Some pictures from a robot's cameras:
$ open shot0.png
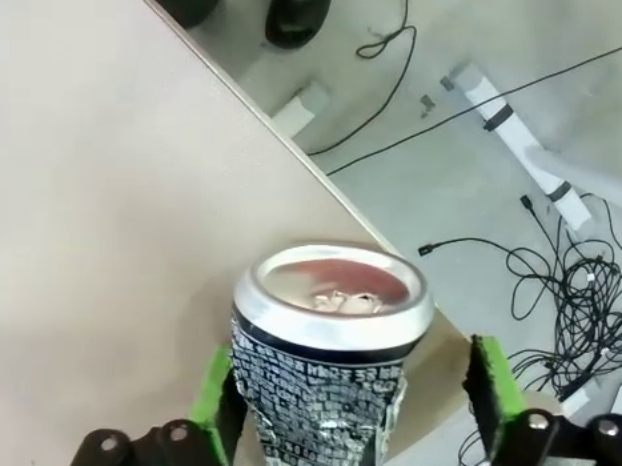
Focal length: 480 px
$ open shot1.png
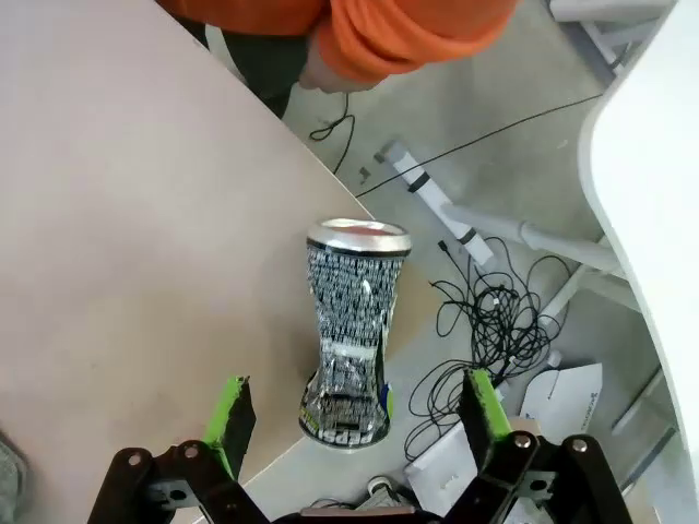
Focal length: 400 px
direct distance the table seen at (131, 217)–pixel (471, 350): 48.9in
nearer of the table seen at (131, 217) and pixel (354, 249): pixel (354, 249)
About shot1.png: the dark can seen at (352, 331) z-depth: 7.0in
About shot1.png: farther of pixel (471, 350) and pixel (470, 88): pixel (471, 350)
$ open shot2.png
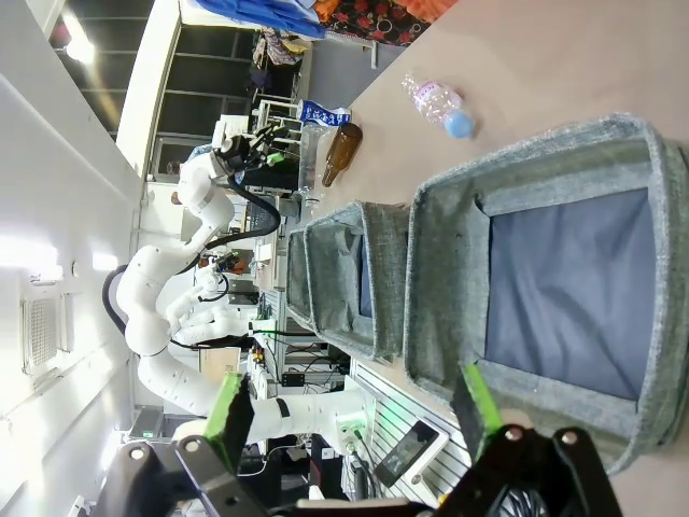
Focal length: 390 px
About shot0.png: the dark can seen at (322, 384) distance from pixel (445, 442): 50.6in
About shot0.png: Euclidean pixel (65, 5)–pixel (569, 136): 43.2in
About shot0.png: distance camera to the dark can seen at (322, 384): 4.1in
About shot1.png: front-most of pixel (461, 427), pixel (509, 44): pixel (509, 44)
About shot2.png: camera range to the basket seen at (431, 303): 16.8in
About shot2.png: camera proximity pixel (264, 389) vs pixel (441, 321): pixel (441, 321)
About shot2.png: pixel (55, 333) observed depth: 115.6in
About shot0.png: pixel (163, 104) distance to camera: 5.3in
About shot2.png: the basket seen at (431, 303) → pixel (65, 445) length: 161.8in
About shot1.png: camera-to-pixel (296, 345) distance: 8.7in
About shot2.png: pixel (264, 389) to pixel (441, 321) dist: 89.3in
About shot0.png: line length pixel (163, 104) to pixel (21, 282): 3.4in
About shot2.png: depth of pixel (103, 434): 150.9in
